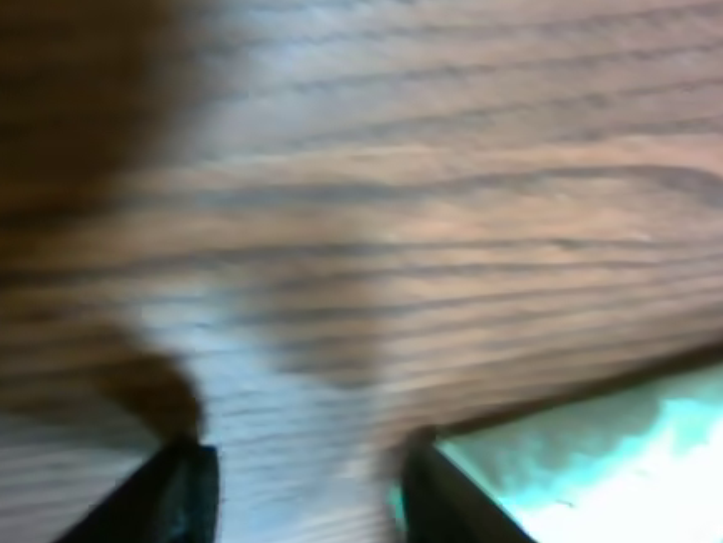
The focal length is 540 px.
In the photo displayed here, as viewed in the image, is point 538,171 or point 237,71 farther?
point 538,171

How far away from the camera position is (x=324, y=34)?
0.236 ft

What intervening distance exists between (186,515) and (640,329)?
10.6 cm

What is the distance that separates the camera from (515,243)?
0.338 ft

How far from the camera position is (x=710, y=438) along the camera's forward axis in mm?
135

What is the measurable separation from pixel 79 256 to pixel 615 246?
0.099 m

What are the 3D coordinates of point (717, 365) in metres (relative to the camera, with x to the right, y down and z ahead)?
(0.090, 0.024, 0.147)

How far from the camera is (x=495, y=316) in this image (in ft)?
0.362

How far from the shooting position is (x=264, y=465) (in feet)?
0.347

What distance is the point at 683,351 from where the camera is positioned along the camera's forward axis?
0.141 m

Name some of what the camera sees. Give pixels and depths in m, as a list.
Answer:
- packet (670, 456): 0.131 m

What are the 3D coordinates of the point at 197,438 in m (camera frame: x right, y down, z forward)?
(-0.030, 0.030, 0.096)

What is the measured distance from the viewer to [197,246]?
0.079m

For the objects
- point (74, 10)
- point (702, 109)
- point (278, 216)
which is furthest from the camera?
point (702, 109)

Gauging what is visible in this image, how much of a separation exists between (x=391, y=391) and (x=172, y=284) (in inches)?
1.97

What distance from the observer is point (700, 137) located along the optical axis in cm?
10.8

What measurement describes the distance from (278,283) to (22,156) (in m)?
0.041
